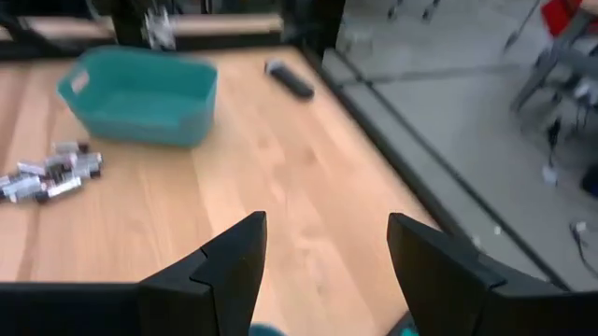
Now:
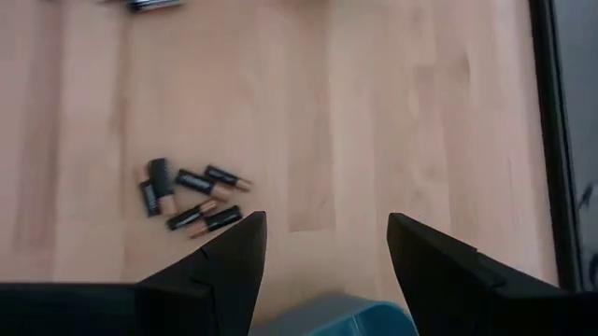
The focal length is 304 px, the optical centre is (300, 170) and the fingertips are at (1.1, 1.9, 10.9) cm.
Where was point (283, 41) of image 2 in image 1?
[162, 187]
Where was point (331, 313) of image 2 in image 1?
out of view
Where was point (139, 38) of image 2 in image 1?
[45, 219]
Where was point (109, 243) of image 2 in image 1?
out of view
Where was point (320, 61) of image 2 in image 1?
[193, 189]
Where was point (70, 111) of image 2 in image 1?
out of view
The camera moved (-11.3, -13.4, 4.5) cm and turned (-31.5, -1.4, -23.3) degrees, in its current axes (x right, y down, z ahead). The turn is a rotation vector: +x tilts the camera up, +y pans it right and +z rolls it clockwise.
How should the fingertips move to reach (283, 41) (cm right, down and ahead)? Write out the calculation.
Same point in image 1: (162, 187)
Lens distortion: small
Corrected for the turn = (162, 187) rotated by (31.5, 1.4, 23.3) degrees = (189, -58)
Shift in y = -58 - 41 = -99 px
Pixels from centre = -58 - 170 = -228 px
Depth = (focal length × move down - pixels from centre × move ahead) / shift = (304 × (-13.4) - (-228) × 4.5) / (-99) = (-4073.6 - (-1026)) / (-99) = -3047.6 / (-99) = 30.8 cm
Right of the camera = (x - centre x) × depth / focal length = (283 - 300) × 30.8 / 304 = -1.7 cm
Down from the camera = (y - centre y) × depth / focal length = (41 - 170) × 30.8 / 304 = -13.1 cm
Offset = (right, down, depth) - fingertips = (-1.7, -13.1, 30.8) - (1.1, 1.9, 10.9) = (-2.8, -15.0, 19.9) cm
If I closed now, would that point be between the fingertips? no
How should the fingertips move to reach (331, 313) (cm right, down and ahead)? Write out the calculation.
Same point in image 1: out of view, so can't triangulate
Estimated depth ≈ 22.5 cm
Right of the camera = (x - centre x) × depth / focal length = (331 - 300) × 22.5 / 304 = 2.3 cm
Down from the camera = (y - centre y) × depth / focal length = (313 - 170) × 22.5 / 304 = 10.6 cm
Offset = (right, down, depth) - fingertips = (2.3, 10.6, 22.5) - (1.1, 1.9, 10.9) = (1.2, 8.7, 11.6) cm
If I closed now, would that point be between the fingertips? no
